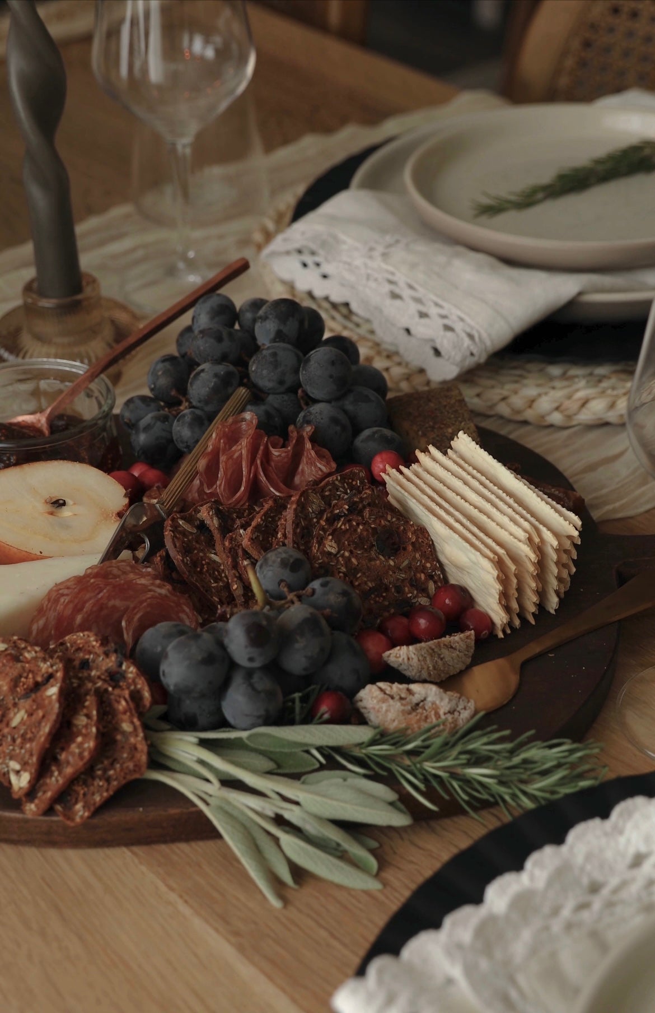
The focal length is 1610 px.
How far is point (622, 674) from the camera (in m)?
0.77
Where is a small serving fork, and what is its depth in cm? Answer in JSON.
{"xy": [156, 512], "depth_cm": 80.4}
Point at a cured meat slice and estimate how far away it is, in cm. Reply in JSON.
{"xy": [108, 605], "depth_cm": 73.0}
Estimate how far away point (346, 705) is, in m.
0.70
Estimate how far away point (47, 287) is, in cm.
101.1
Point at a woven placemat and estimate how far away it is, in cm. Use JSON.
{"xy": [481, 382], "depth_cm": 96.7}
